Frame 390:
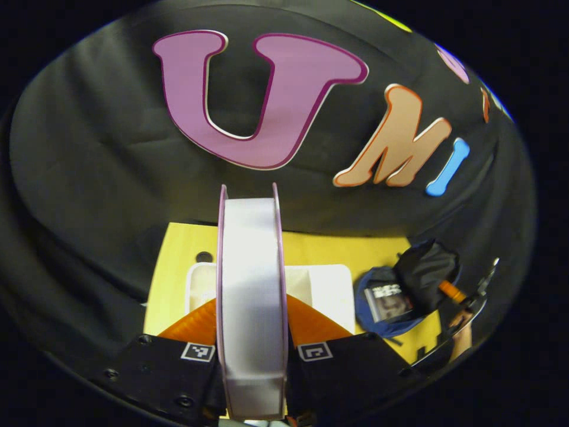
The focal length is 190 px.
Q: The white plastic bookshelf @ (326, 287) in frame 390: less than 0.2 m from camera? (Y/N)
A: N
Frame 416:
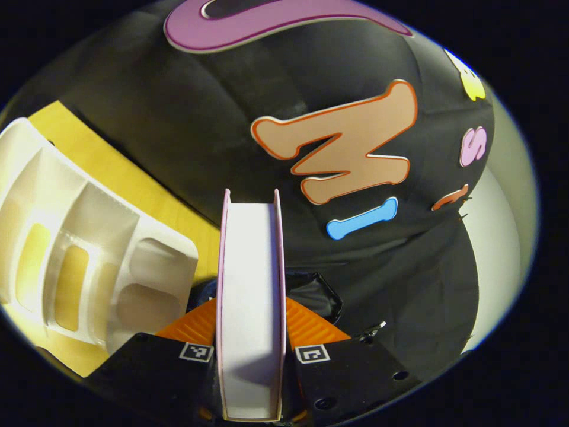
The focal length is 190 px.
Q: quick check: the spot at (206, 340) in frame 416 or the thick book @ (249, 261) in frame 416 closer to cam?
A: Looks like the spot at (206, 340) in frame 416.
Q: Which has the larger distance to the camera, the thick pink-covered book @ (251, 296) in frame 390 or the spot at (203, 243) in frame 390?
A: The spot at (203, 243) in frame 390 is deeper.
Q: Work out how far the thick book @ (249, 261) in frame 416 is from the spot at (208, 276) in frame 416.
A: I get 0.473 m.
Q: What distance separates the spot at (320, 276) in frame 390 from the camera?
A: The camera is 0.386 m from the spot at (320, 276) in frame 390.
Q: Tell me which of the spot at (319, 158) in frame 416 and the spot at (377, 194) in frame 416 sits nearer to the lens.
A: Should be the spot at (319, 158) in frame 416.
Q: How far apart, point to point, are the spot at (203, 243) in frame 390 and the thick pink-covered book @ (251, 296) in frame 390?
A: I'd say 0.469 m.
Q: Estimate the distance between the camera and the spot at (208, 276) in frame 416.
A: About 0.501 m.
